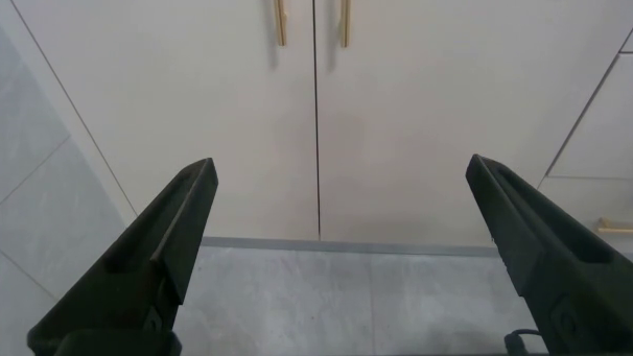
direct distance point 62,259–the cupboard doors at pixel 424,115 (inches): 25
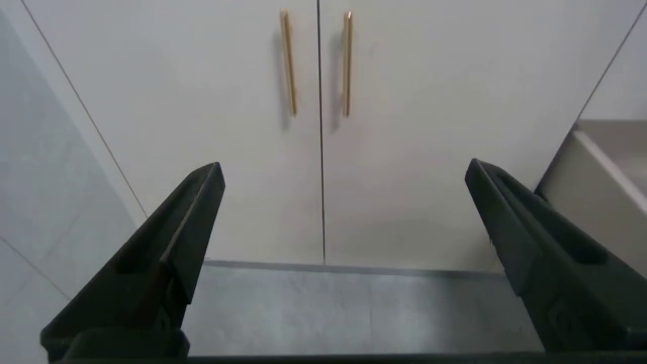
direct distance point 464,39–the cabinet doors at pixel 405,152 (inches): 8
